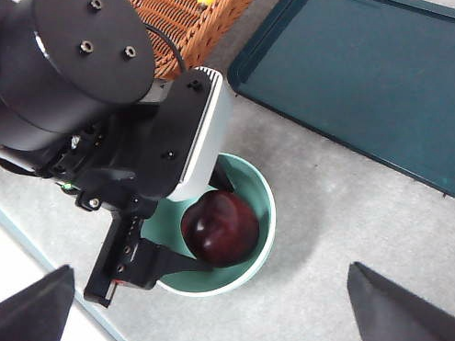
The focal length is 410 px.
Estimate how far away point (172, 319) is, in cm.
36.3
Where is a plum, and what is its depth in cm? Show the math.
Position in the image: (221, 228)
Edge pixels: (197, 203), (245, 257)
Size in pixels = √((245 − 197)² + (257 − 203)²) = 72 px
Actual size ≈ 5.9 cm
Depth = focal length × actual size ÷ size in pixels = 410 × 5.9 ÷ 72 = 33.6 cm
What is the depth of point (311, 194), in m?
0.364
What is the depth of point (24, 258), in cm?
44.9
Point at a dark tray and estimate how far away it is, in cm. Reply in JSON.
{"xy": [369, 77], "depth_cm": 38.6}
